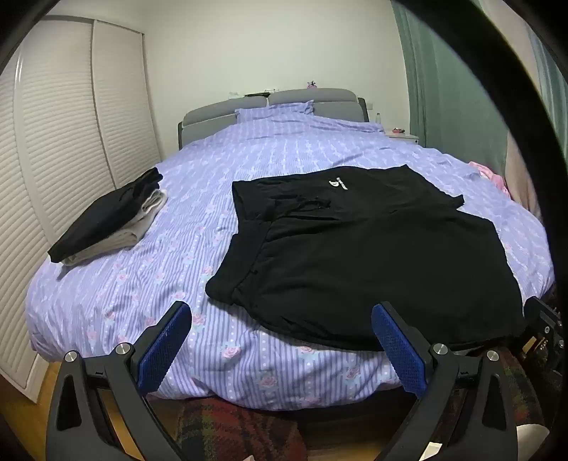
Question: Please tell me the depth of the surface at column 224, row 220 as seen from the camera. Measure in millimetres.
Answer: 438mm

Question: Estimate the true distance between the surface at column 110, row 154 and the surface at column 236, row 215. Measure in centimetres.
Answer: 180.3cm

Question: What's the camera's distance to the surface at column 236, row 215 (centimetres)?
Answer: 44.1cm

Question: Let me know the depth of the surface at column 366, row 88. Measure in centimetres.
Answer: 174.5cm

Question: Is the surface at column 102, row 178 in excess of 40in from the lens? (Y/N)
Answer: Y

